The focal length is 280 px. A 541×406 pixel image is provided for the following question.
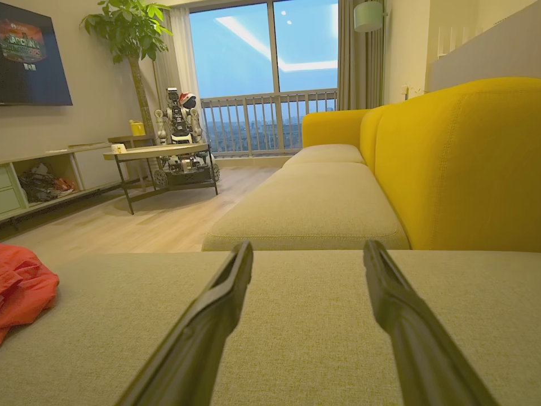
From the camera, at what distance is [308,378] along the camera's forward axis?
0.249 metres

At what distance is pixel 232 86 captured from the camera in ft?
13.784

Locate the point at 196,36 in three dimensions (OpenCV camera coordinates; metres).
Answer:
(-1.003, -2.294, 4.141)

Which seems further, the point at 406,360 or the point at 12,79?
the point at 12,79

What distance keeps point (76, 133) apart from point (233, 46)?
231.7 cm

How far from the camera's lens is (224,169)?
405.1 cm

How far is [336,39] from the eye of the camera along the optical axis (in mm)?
3677

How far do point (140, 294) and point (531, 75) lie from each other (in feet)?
3.399

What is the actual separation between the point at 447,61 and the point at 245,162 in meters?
3.189

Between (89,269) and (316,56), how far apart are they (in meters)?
3.977

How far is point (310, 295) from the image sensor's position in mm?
369

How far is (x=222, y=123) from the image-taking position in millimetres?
4371

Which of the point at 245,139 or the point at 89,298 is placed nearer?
the point at 89,298

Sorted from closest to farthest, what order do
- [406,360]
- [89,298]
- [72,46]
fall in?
[406,360], [89,298], [72,46]

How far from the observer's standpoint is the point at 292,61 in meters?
3.907

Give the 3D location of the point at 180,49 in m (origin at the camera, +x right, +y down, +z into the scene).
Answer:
(-1.216, -2.079, 4.088)

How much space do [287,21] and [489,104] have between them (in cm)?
395.2

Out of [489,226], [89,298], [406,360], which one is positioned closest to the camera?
[406,360]

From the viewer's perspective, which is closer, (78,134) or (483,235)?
(483,235)

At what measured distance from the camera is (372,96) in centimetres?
349.9

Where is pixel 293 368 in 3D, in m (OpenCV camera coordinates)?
(0.022, 0.163, 0.261)

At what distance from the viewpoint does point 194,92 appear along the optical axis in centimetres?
423.9

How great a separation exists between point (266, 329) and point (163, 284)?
21.0 cm
